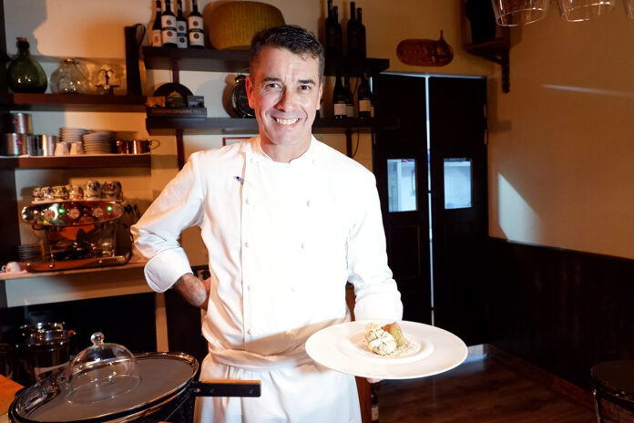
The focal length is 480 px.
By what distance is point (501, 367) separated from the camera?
12.0 ft

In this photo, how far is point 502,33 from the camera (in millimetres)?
3451

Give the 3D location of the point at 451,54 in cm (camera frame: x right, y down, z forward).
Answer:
(100, -117, 358)

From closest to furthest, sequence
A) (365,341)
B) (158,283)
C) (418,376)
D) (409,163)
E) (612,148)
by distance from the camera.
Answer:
(418,376) → (365,341) → (158,283) → (612,148) → (409,163)

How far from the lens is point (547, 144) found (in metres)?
3.27

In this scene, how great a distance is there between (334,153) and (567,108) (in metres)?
2.27

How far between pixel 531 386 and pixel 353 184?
2666 mm

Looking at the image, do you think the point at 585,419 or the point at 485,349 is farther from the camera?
the point at 485,349

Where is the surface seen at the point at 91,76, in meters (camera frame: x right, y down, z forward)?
(-1.40, -0.84, 3.00)

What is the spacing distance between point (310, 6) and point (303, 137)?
219 centimetres

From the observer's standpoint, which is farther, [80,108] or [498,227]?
[498,227]

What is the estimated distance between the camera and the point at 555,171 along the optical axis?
10.6 feet

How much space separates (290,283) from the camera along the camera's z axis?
1.35 m

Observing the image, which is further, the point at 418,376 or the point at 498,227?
the point at 498,227

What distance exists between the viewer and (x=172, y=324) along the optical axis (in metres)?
3.01

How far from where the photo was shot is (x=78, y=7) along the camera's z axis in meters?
2.83

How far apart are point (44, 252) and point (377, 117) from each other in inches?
86.8

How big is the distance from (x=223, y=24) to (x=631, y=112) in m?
2.35

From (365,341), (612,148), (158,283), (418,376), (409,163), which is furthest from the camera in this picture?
(409,163)

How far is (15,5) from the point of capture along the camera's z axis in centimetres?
274

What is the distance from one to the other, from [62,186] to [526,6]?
2.52 m

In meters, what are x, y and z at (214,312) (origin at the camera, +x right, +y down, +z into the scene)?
(-0.29, 0.29, 1.38)

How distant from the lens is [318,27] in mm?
3258
